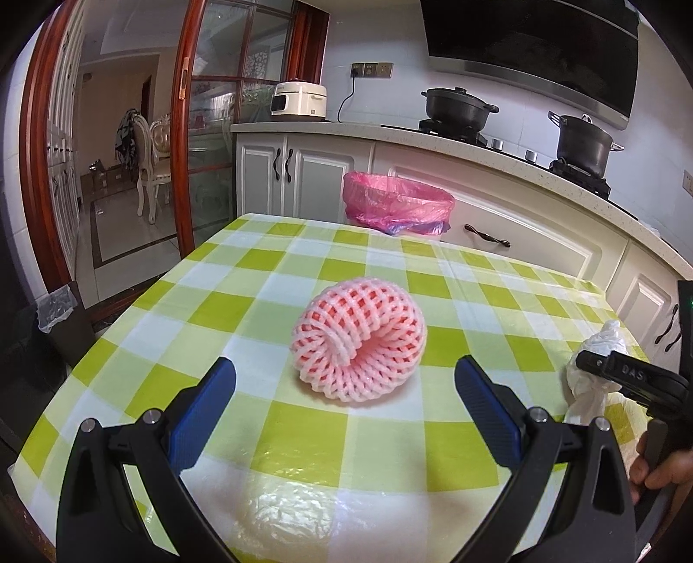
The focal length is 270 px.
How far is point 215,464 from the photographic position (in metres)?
0.127

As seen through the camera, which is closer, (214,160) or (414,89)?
(414,89)

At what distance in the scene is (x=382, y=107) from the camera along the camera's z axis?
45.37 inches

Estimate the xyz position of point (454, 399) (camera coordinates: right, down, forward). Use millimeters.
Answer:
(89, 93, 192)

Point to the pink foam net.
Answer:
(360, 342)

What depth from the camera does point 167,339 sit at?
0.683 ft

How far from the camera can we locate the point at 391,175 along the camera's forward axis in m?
0.709

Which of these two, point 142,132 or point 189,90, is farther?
point 142,132

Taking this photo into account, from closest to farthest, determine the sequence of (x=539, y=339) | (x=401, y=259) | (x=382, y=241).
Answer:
(x=539, y=339), (x=401, y=259), (x=382, y=241)

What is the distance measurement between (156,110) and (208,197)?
3603mm

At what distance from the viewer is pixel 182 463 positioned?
5.7cm

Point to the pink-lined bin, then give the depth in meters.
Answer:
(399, 208), 0.471 meters

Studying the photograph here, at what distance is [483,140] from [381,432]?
3.109 ft

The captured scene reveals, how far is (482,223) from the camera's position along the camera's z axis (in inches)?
23.55

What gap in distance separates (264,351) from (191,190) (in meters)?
1.306

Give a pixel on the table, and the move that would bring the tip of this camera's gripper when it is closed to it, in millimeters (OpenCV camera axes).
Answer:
(303, 269), offset (-53, -56, 210)

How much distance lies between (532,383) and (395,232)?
1.127 ft

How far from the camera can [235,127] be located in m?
1.005

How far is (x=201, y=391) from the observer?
0.080 m

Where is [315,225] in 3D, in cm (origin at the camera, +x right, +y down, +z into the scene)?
(-5.3, -10.8, 47.3)
